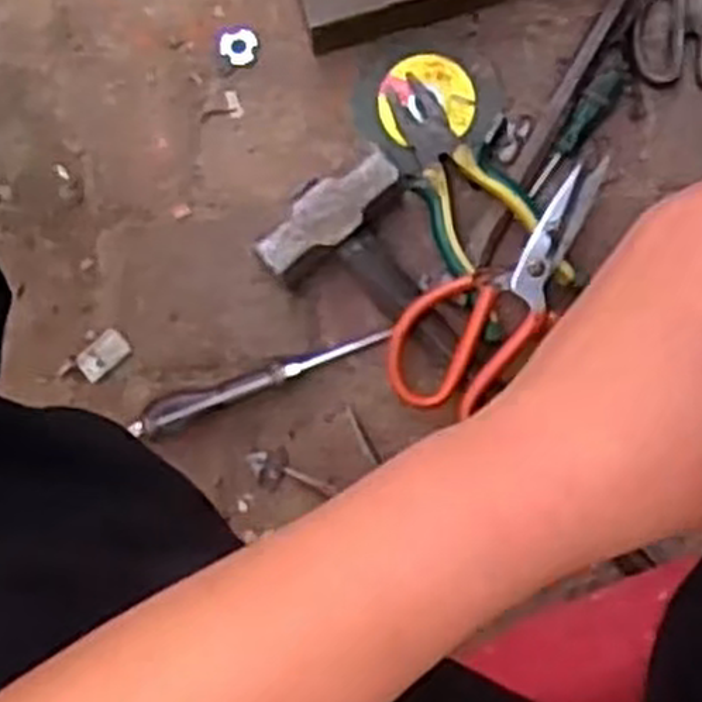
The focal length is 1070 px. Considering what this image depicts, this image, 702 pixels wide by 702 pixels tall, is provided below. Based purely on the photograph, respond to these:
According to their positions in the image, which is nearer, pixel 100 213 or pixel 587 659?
pixel 587 659

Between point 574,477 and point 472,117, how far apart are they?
0.518 m

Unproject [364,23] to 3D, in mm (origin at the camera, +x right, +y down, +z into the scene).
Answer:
(9, -215, 697)

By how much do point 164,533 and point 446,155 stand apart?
14.72 inches

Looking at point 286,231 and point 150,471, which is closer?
point 150,471

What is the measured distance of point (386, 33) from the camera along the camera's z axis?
2.320 ft

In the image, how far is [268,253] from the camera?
69.9cm

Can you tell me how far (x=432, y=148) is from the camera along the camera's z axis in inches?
28.44

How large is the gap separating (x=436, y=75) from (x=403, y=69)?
0.075 ft

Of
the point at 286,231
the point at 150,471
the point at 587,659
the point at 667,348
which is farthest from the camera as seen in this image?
the point at 286,231

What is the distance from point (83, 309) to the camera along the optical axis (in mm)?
731

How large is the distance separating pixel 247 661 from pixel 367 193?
48.9cm

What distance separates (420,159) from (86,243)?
239mm

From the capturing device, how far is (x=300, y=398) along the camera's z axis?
2.470 feet

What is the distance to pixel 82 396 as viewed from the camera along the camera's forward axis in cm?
74.5

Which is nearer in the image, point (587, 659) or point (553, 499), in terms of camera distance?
point (553, 499)

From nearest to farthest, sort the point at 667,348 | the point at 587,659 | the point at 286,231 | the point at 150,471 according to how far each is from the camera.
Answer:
the point at 667,348 → the point at 150,471 → the point at 587,659 → the point at 286,231

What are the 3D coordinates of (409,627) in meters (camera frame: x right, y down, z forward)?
(0.014, 0.067, 0.260)

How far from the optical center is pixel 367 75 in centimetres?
74.1

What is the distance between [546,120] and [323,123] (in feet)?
0.509

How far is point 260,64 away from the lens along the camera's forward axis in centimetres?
74.3

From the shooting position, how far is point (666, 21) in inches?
29.07

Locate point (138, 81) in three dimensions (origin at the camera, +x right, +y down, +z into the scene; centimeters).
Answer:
(-14.6, -18.6, 73.1)
